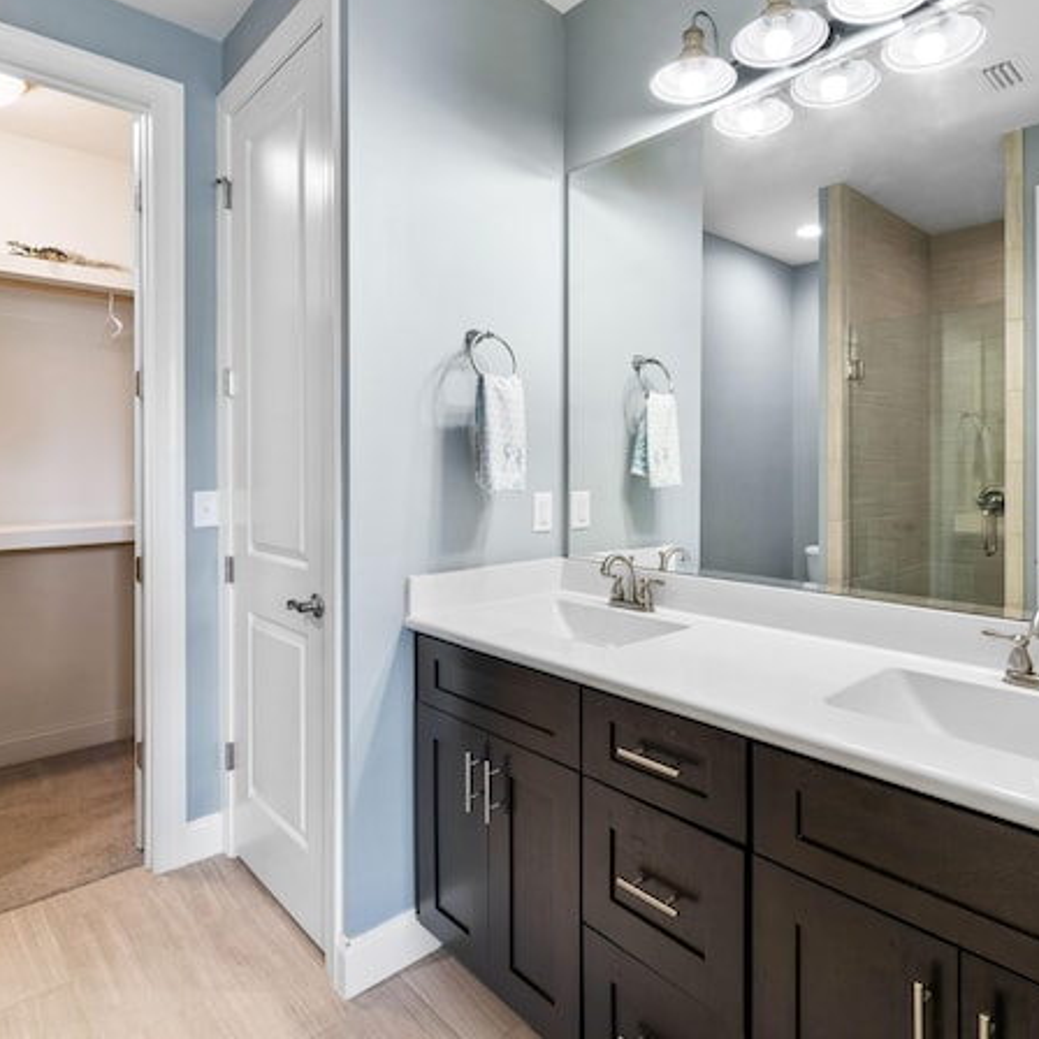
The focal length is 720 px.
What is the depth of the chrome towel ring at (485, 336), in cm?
193.1
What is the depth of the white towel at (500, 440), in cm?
186.8
